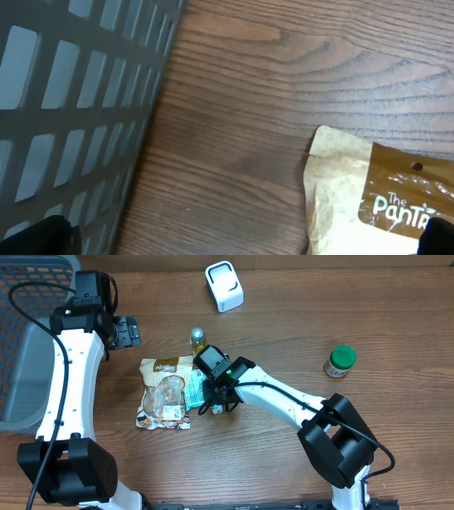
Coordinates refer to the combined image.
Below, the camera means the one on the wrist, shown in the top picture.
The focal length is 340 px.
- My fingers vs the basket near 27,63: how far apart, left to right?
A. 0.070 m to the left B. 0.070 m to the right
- A. 0.070 m to the left
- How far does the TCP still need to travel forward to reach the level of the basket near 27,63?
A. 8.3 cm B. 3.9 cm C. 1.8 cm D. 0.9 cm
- B. 3.9 cm
